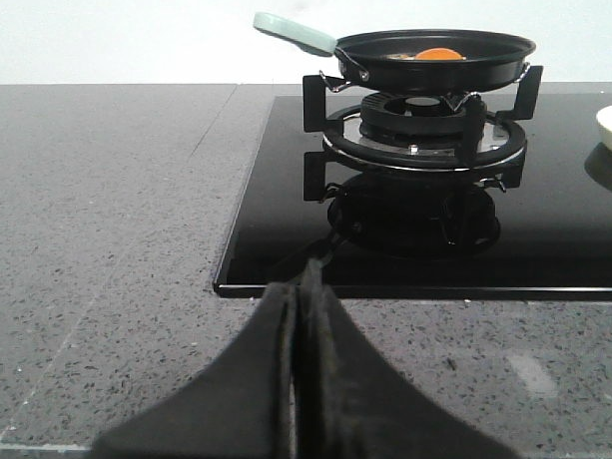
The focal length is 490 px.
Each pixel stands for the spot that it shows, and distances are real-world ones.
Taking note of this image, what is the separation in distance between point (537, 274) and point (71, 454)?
0.740 feet

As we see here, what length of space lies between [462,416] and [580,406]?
4.5 cm

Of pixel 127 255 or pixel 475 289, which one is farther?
pixel 127 255

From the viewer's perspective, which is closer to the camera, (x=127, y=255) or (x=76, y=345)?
(x=76, y=345)

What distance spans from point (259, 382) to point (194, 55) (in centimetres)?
68.2

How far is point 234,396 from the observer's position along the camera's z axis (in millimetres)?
71

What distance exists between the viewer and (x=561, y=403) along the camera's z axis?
0.621 feet

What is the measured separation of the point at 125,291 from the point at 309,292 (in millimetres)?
167

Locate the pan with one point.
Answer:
(433, 58)

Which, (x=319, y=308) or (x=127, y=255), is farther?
(x=127, y=255)

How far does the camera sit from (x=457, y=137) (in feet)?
1.293

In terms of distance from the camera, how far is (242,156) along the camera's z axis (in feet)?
1.431

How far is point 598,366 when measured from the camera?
20.6 cm

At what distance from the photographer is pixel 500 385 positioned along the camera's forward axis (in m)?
0.197

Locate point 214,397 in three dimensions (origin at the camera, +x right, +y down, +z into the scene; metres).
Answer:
(-0.013, 0.023, 0.070)

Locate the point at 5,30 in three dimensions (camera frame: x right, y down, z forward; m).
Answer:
(-0.416, -0.276, 0.670)

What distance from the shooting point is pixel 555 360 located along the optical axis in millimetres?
209

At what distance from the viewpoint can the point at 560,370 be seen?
0.204 metres
